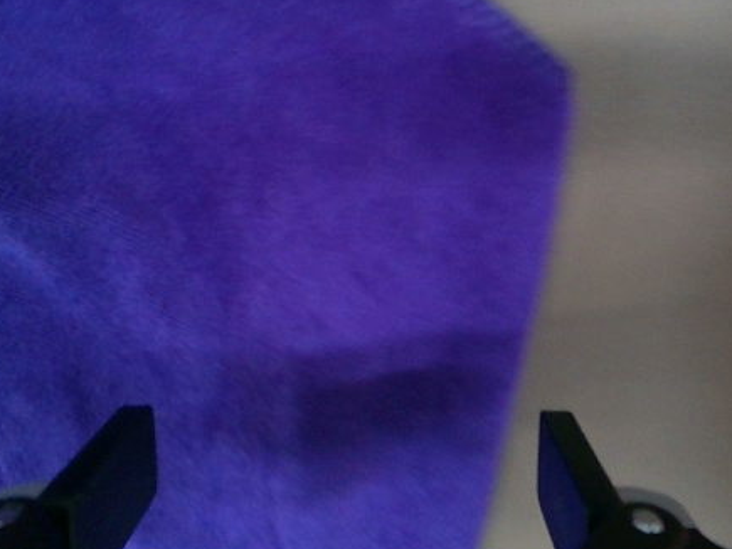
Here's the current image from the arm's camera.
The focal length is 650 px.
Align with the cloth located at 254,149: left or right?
left

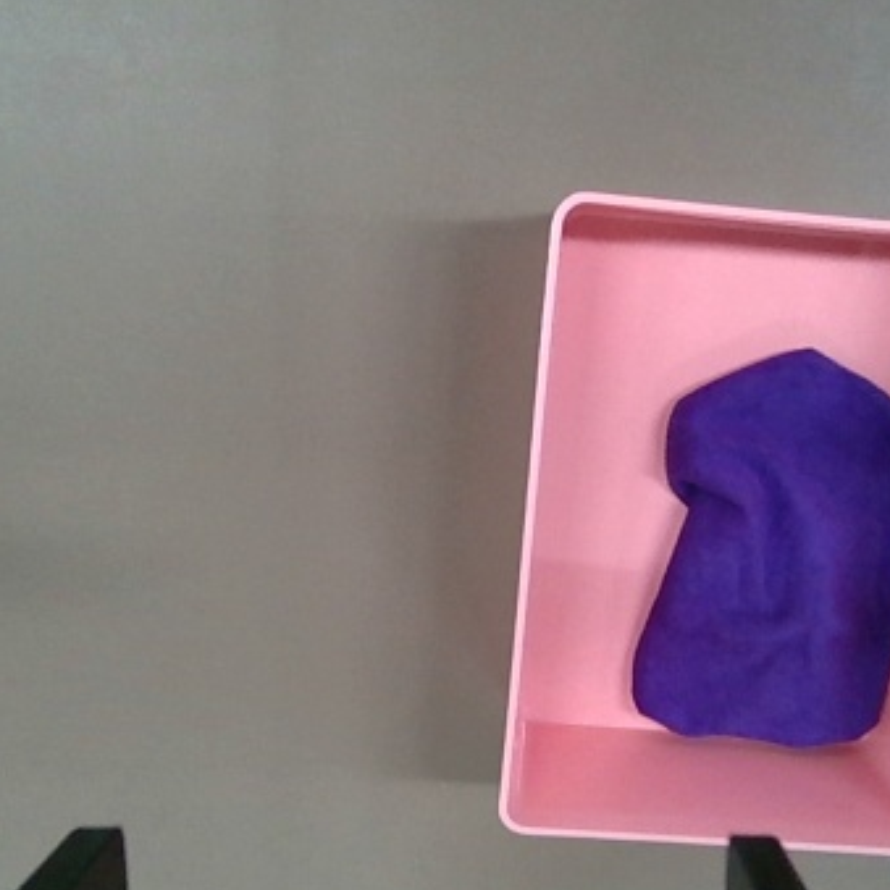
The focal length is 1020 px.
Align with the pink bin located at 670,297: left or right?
right

